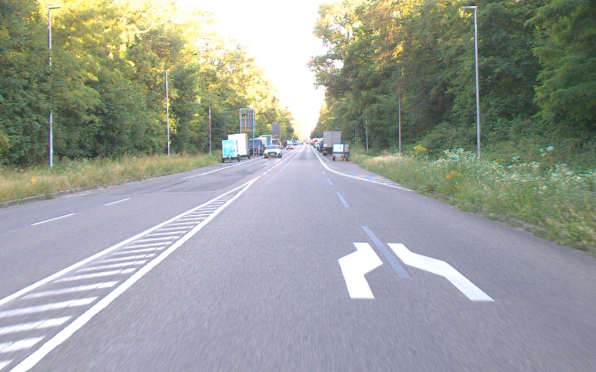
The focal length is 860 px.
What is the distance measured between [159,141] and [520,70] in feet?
116

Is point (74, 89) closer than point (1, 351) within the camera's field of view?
No

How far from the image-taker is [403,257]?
12.5 metres

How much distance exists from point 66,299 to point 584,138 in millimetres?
26583

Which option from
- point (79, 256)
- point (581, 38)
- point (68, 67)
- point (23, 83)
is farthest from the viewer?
point (68, 67)

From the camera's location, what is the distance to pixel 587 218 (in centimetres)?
1423

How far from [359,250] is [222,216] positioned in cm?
667

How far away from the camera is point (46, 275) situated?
35.7 ft

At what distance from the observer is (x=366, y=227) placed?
17.1 meters

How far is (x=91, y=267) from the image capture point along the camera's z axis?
1138 centimetres

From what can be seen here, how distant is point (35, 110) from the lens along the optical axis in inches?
1735

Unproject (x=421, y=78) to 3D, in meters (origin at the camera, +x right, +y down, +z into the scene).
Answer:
(11.02, -9.12, 76.25)

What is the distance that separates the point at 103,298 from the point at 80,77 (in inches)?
1697

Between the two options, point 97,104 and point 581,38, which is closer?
point 581,38

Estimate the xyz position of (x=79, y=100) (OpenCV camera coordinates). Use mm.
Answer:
(-12867, -4817, 50830)

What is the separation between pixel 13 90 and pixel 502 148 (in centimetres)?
2455

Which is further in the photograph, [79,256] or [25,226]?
[25,226]

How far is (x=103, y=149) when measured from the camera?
57.2 metres

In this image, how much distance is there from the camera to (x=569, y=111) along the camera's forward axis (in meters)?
34.0

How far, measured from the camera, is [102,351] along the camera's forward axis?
6692 millimetres

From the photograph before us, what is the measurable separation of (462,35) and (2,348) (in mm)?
57579

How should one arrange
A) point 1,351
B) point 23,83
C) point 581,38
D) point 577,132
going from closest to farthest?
point 1,351 < point 581,38 < point 577,132 < point 23,83

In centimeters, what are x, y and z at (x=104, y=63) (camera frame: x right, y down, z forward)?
(-1284, -774, 5696)
